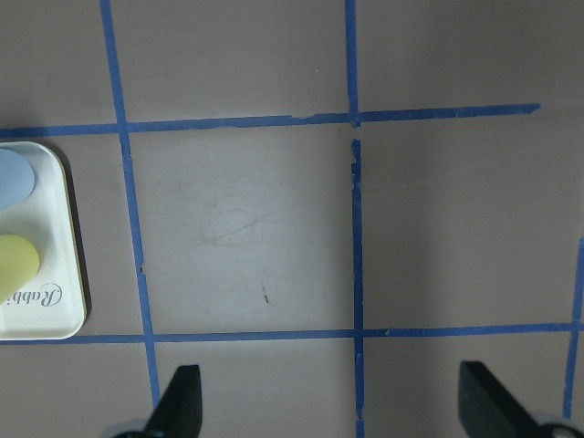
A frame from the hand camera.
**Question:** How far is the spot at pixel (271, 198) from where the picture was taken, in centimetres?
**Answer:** 45.0 cm

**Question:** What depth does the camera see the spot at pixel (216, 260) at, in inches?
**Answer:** 18.4 in

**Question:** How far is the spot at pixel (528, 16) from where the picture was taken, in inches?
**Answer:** 15.9 in

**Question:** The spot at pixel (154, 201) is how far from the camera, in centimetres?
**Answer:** 45.5 cm

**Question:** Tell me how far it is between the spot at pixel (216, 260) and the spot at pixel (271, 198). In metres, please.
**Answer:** 0.093 m

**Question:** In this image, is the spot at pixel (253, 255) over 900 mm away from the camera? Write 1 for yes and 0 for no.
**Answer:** 0

